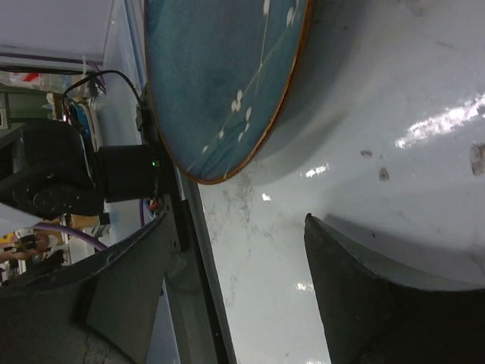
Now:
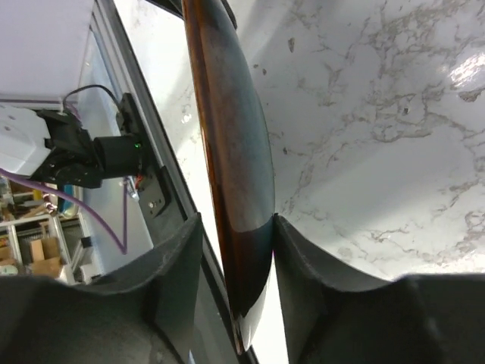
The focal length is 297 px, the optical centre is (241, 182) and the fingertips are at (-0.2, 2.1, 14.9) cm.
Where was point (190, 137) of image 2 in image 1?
[224, 191]
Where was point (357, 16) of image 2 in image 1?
out of view
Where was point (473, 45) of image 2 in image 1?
out of view
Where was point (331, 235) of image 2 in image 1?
out of view
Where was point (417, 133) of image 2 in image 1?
out of view
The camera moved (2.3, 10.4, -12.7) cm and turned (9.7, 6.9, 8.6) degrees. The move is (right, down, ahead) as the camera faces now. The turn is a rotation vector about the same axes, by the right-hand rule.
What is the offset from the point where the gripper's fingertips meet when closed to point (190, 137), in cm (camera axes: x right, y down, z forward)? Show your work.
In image 1: (224, 191)
Lens distortion: small
Corrected for the turn = (224, 191) rotated by (-9.7, -6.9, -8.6) degrees = (192, 248)
Parallax in y = 248 − 137 = 111 px
Pixels from centre = 248 − 182 = 66 px
Depth = (focal length × move down − pixels from centre × move ahead) ÷ parallax = (297 × 10.4 − 66 × (-12.7)) ÷ 111 = (3088.8 − (-838.2)) ÷ 111 = 3927 ÷ 111 = 35.4 cm
Right of the camera = (x − centre x) × depth ÷ focal length = (190 − 241) × 35.4 ÷ 297 = -6.1 cm
Down from the camera = (y − centre y) × depth ÷ focal length = (137 − 182) × 35.4 ÷ 297 = -5.4 cm
From the fingertips = (right, down, depth) − fingertips = (-6.1, -5.4, 35.4) − (-0.2, 2.1, 14.9) = (-5.9, -7.5, 20.5) cm
Would closing now pinch that exact spot? no
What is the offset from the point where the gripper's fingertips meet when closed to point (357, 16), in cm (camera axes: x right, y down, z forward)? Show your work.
In image 1: out of view, so can't triangulate
Depth ≈ 18.8 cm
Right of the camera ≈ 7.5 cm
Down from the camera ≈ -10.6 cm
From the fingertips = (right, down, depth) − fingertips = (7.5, -10.6, 18.8) − (-0.2, 2.1, 14.9) = (7.7, -12.7, 3.9) cm
Would closing now pinch that exact spot? no
